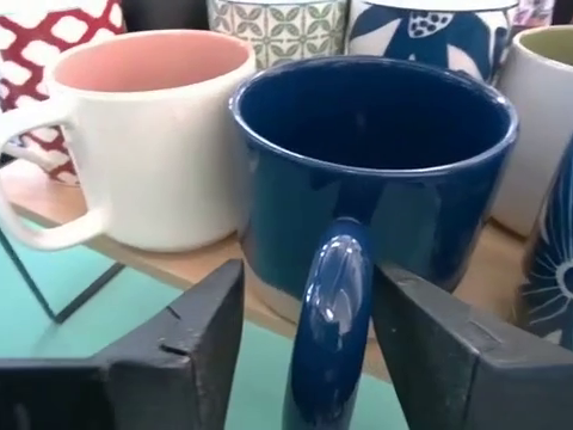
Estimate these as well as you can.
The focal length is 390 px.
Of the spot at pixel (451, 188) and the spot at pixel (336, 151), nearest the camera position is the spot at pixel (451, 188).
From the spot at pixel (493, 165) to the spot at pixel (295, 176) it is 6cm.
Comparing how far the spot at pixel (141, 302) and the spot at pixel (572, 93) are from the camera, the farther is the spot at pixel (141, 302).
